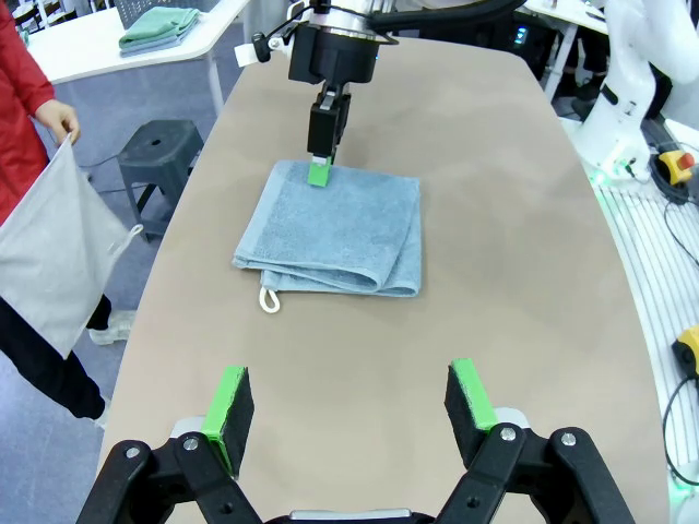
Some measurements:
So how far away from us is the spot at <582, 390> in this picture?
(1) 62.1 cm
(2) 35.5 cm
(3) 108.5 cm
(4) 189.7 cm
2
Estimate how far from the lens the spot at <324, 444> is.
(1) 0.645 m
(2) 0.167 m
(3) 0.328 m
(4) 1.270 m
3
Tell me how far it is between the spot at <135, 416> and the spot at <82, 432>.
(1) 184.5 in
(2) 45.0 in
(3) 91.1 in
2
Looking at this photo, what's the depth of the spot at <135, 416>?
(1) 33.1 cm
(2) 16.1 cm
1
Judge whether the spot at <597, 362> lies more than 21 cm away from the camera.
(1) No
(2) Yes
2
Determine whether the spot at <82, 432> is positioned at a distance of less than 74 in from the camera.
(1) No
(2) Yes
2
